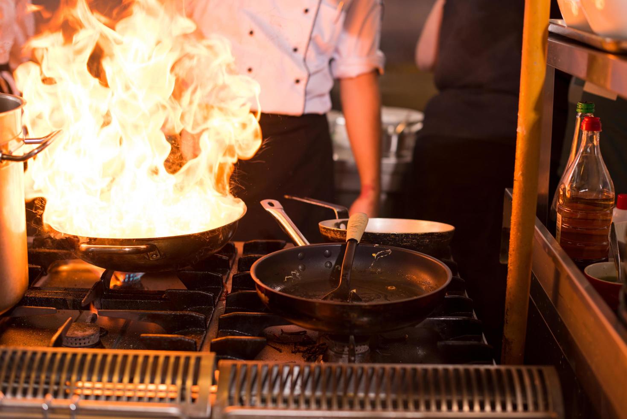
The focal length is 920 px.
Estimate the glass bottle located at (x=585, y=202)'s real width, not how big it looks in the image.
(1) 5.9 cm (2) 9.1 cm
2
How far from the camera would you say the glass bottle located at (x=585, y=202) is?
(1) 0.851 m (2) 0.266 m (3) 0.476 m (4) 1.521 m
4
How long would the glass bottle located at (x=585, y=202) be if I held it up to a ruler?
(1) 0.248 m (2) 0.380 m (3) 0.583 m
1
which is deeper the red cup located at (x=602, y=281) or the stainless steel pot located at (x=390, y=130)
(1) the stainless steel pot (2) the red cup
1
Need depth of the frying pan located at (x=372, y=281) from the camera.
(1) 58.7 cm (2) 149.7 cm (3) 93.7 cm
2
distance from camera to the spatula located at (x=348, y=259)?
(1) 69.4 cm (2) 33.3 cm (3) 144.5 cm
3
